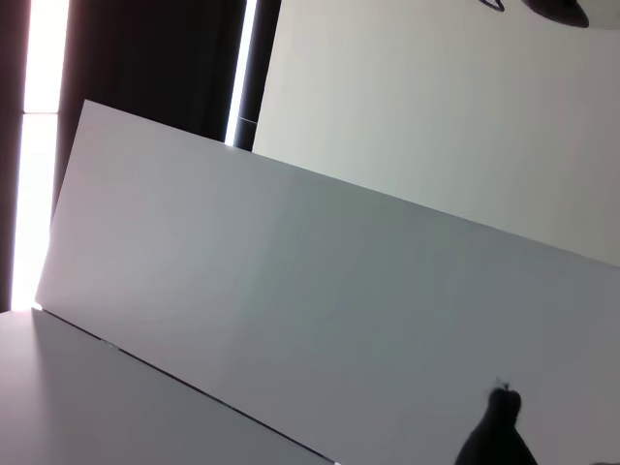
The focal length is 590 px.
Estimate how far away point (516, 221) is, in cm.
237.1
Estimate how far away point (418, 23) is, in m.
2.49
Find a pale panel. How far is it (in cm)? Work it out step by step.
Pixel: (290, 290)
Endpoints: (301, 442), (379, 194)
Size in the image = √((379 − 301)² + (442 − 194)²) = 260 px
True size ≈ 37.8 cm
Depth = focal length × true size / size in the image = 590 × 37.8 / 260 = 85.8 cm
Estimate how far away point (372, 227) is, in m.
0.82
